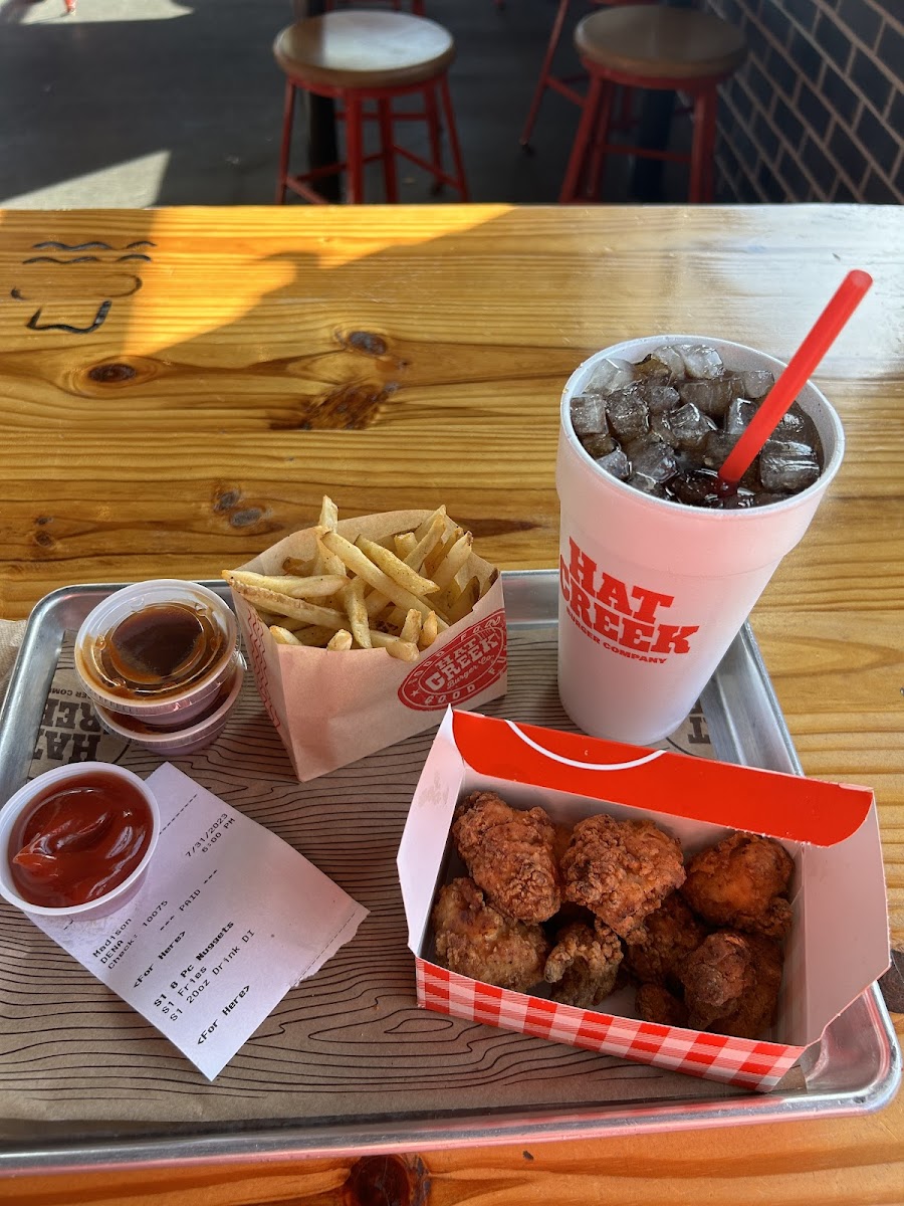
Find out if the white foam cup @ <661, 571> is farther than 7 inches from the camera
Yep
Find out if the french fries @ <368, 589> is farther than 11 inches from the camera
Yep
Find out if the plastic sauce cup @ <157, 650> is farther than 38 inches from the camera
Nope
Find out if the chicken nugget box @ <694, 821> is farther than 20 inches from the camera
Nope
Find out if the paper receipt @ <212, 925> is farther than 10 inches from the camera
Yep
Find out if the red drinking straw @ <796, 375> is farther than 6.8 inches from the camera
Yep
